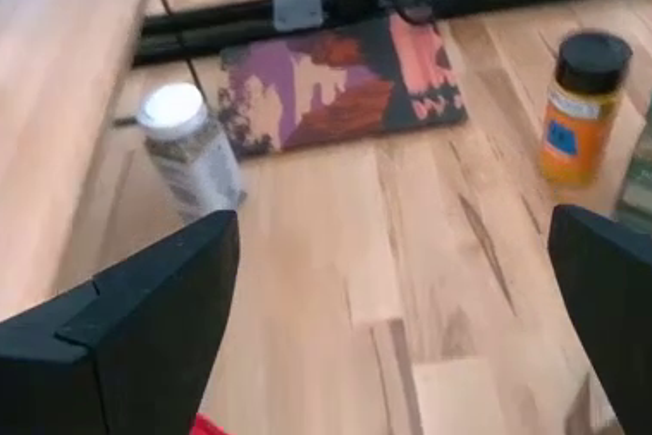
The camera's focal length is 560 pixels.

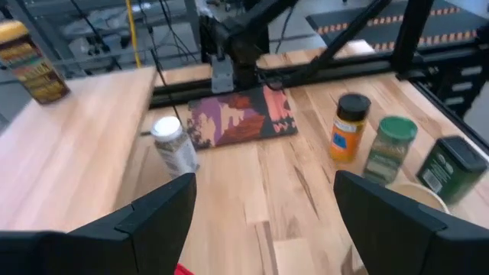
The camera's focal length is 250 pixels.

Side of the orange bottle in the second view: right.
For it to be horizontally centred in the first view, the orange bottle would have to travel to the left.
